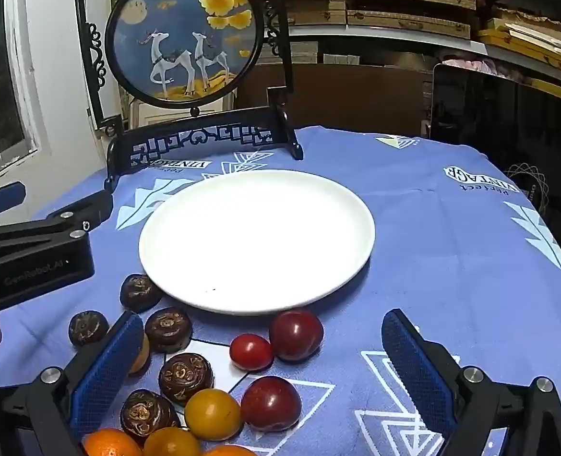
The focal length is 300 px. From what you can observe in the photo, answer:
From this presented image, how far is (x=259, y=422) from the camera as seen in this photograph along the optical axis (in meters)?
0.151

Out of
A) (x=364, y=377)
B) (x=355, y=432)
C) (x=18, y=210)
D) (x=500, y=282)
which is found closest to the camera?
(x=355, y=432)

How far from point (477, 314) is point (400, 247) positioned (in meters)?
0.119

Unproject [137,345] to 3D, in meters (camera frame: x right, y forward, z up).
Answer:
(-0.055, 0.099, -0.046)

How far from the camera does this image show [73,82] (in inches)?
41.71

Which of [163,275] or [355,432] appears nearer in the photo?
[355,432]

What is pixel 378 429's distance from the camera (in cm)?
15.8

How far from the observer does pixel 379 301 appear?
256 mm

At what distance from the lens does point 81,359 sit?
0.069 meters

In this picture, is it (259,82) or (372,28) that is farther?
(259,82)

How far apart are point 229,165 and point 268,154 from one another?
0.090m

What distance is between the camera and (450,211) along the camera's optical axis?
14.39 inches

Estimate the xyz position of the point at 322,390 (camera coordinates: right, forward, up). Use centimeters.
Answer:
(3.1, 18.9, -11.7)

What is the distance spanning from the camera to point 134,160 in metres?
0.547

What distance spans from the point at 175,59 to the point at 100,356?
551 millimetres

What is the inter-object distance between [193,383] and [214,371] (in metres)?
0.030

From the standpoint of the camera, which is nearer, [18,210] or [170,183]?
[170,183]

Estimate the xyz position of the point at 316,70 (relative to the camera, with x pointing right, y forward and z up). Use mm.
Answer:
(159, 1119, 662)

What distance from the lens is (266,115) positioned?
57.4 centimetres

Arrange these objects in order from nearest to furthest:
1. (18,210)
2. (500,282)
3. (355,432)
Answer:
(355,432), (500,282), (18,210)

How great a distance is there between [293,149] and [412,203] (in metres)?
0.262

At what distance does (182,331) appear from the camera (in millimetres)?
221

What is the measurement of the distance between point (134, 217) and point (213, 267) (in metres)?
0.190
